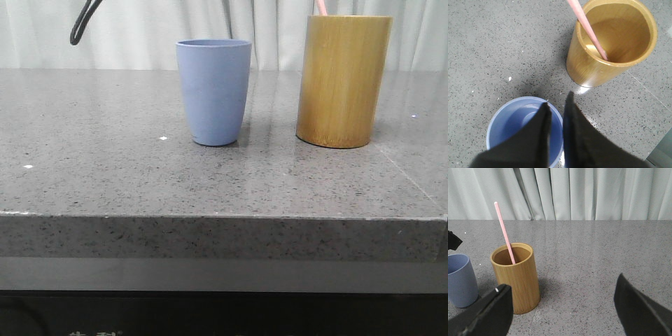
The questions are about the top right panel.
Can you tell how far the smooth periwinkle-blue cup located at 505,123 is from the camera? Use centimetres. about 20.8 cm
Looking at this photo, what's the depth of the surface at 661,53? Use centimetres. about 30.8 cm
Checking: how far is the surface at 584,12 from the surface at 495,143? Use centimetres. about 16.4 cm
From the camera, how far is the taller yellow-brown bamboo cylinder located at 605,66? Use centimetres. about 16.8 cm
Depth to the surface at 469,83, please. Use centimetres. about 28.5 cm
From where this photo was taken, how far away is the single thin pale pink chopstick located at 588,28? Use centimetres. about 17.7 cm
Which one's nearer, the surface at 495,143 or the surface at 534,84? the surface at 495,143
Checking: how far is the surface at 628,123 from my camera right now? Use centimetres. about 28.0 cm
